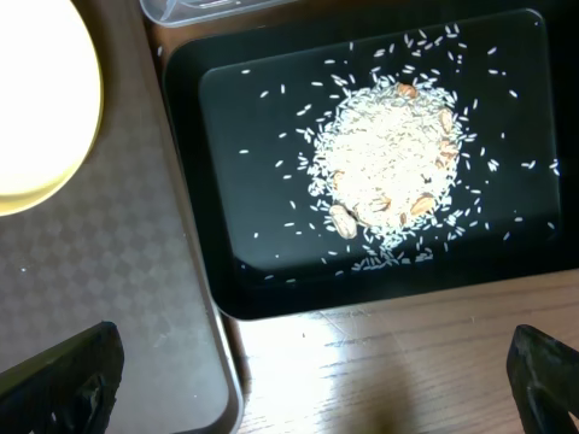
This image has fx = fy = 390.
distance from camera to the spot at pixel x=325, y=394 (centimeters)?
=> approx. 32.1 cm
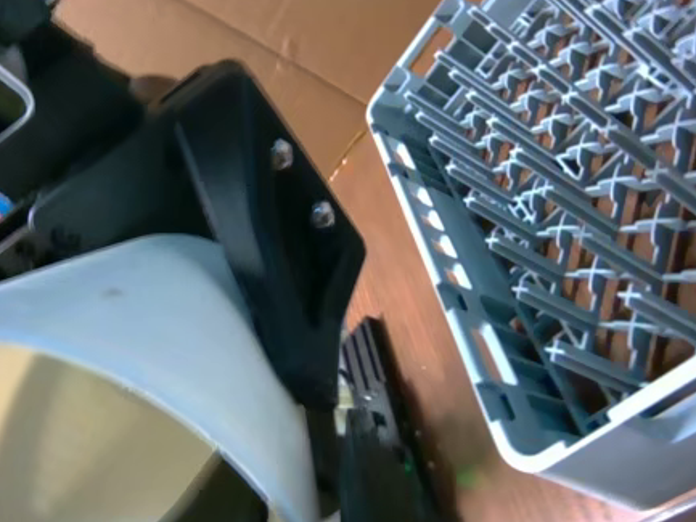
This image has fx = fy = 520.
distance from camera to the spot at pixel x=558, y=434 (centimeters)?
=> approx. 36.3 cm
